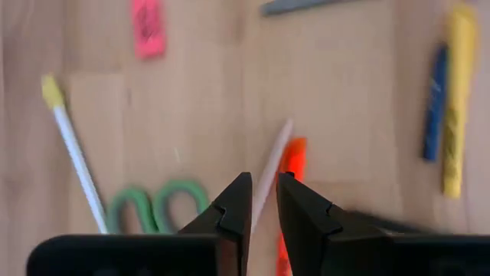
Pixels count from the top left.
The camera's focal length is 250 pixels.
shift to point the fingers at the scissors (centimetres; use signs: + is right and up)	[-7.3, -6.4]
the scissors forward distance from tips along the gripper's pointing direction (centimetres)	5.2
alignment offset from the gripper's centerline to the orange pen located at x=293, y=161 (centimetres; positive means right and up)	[2.5, -2.1]
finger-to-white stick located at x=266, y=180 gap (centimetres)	7.4
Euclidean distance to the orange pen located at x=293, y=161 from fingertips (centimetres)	7.3
